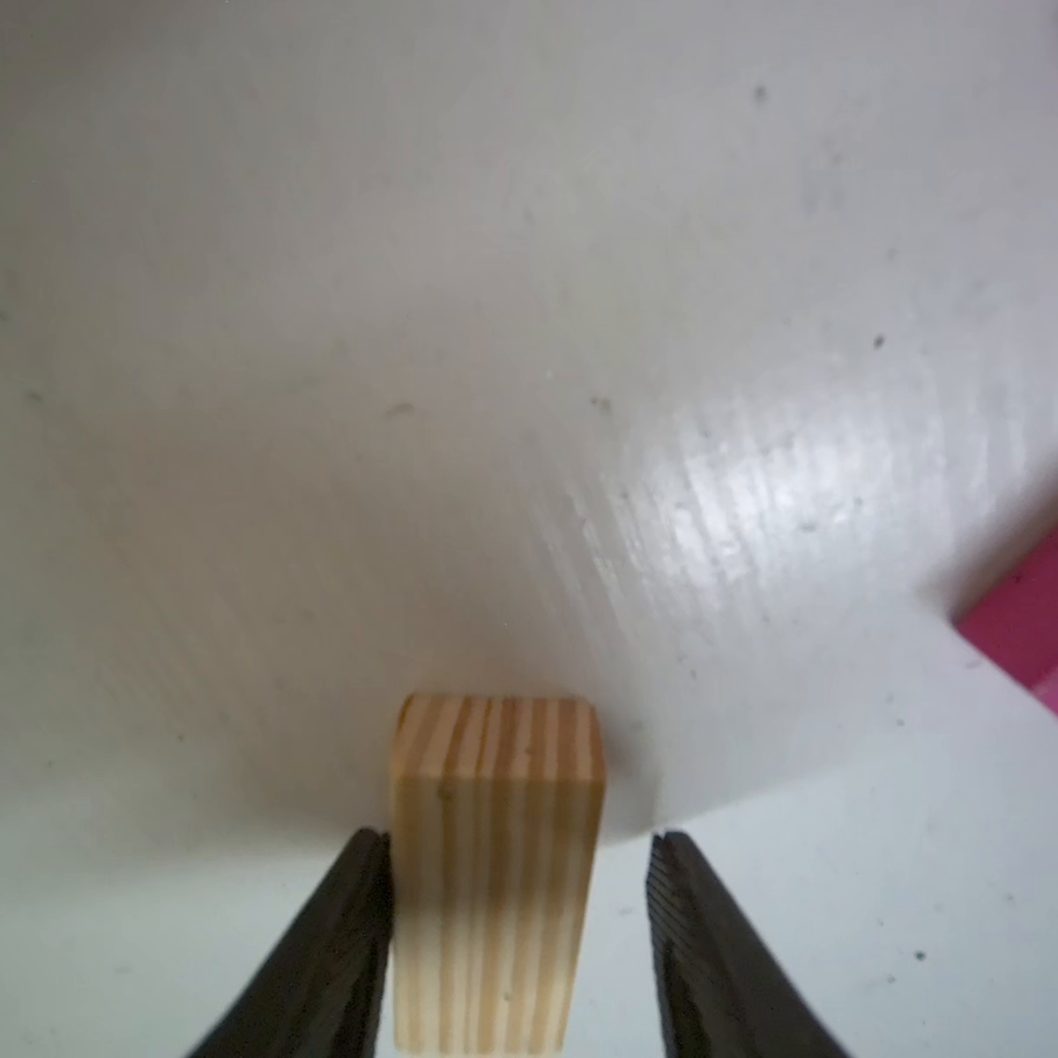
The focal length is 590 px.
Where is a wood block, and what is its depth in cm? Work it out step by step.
Pixel: (495, 762)
Edges: (393, 875), (590, 875)
Span in pixels = 590 - 393 = 197 px
Physical span ≈ 2.7 cm
Distance from the camera = focal length * physical span / span in pixels = 590 * 2.7 / 197 = 8.1 cm
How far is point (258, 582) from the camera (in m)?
0.08
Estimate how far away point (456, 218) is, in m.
0.06
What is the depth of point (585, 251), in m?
0.07
